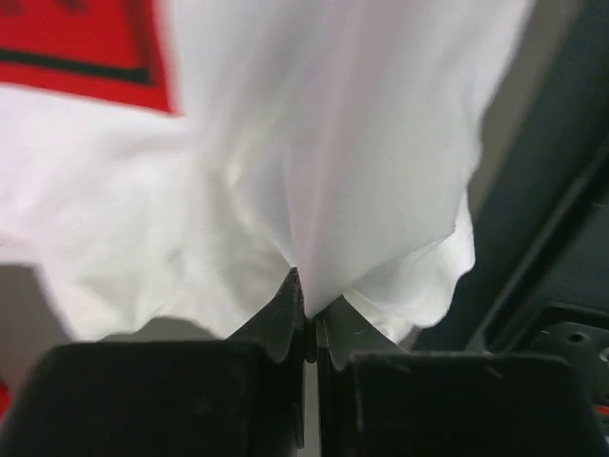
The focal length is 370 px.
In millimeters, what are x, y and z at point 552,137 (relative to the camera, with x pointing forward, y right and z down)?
(134, 89, -33)

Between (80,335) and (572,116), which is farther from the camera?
(80,335)

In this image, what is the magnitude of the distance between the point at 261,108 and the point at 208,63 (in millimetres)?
25

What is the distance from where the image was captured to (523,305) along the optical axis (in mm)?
182

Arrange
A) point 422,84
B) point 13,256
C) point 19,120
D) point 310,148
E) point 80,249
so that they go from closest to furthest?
1. point 422,84
2. point 310,148
3. point 19,120
4. point 80,249
5. point 13,256

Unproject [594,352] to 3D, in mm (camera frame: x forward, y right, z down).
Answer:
(183, 142, 62)

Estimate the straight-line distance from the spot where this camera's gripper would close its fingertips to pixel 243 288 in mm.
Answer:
80

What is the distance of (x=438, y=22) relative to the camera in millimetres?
112

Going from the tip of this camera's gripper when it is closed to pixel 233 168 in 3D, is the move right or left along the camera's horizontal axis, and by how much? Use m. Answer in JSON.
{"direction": "left", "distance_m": 0.035}

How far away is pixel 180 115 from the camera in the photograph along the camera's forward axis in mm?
153

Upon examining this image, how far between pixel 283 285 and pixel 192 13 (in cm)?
9.6

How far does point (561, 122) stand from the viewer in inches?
5.12

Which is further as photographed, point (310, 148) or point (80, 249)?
point (80, 249)

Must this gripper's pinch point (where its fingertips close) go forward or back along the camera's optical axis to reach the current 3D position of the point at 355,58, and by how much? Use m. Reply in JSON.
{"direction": "back", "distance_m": 0.027}

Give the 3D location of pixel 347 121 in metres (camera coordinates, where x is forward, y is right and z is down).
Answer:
(0.134, 0.014, -0.039)

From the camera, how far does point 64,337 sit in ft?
1.037

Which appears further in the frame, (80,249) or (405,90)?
(80,249)

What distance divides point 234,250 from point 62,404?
0.561 feet

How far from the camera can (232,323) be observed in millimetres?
234

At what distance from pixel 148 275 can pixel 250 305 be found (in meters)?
0.061

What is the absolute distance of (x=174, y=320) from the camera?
257mm

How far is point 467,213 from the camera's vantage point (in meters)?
0.157

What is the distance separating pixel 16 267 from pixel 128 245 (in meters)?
0.123

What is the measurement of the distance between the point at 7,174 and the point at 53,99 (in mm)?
57

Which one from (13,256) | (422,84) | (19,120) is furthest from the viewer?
(13,256)

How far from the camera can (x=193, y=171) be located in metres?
0.172

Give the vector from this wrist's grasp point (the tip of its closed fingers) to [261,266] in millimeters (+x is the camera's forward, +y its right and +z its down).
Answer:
(56, -27, 1)
